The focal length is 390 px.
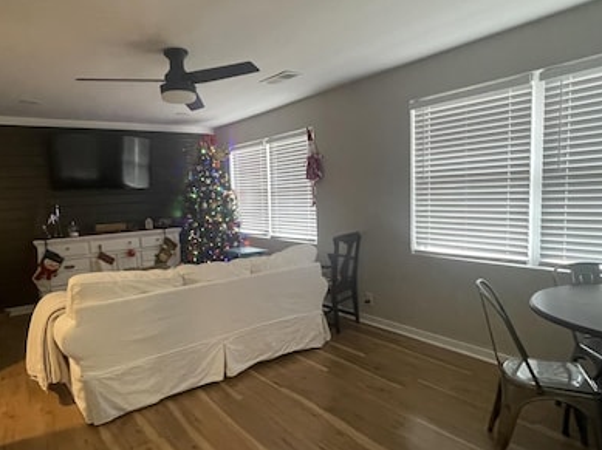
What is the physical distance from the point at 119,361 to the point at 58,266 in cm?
308

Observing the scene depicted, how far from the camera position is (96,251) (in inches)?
206

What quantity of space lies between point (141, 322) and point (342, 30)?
2.45 m

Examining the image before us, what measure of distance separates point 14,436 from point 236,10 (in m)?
2.91

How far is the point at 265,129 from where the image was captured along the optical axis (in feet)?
17.9

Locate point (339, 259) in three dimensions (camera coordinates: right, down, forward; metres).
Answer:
(0.39, 0.37, 4.30)

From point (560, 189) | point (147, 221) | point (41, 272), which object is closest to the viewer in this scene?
point (560, 189)

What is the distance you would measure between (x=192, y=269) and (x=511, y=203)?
247cm

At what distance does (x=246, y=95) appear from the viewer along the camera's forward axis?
175 inches

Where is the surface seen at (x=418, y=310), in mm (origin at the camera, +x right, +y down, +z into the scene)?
(1063, 794, 3753)

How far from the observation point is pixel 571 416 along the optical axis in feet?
7.97

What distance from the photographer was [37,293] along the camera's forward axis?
196 inches

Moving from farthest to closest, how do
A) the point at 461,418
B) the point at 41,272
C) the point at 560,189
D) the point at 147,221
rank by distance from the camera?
the point at 147,221
the point at 41,272
the point at 560,189
the point at 461,418

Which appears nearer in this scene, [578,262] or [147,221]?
[578,262]

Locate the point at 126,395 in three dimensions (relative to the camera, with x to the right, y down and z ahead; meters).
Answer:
(-1.14, 1.10, 2.44)

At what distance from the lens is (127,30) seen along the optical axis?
2.53 metres

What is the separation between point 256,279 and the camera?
310 cm

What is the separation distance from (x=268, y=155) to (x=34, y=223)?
3319mm

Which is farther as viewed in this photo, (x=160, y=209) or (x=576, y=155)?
(x=160, y=209)

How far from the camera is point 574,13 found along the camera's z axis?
2760mm

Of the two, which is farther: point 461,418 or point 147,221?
point 147,221

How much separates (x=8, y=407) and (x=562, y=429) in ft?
11.5

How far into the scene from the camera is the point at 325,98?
4503 mm
